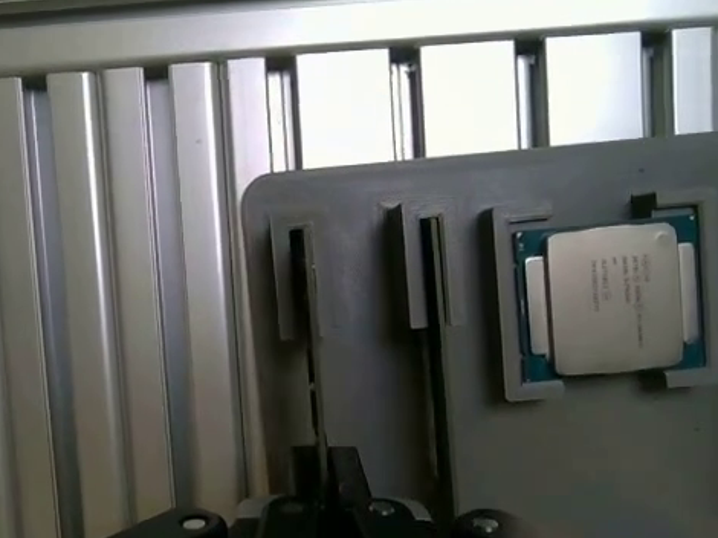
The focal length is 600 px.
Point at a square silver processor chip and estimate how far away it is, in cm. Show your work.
Pixel: (611, 275)
Edges: (611, 227), (619, 372)
Size in the image = √((619 − 611)² + (372 − 227)²) = 145 px
Real size ≈ 4.3 cm
Distance from the camera = focal length × real size / size in the image = 600 × 4.3 / 145 = 17.8 cm
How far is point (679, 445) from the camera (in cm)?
19.0
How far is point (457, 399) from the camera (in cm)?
19.2
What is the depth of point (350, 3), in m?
0.195
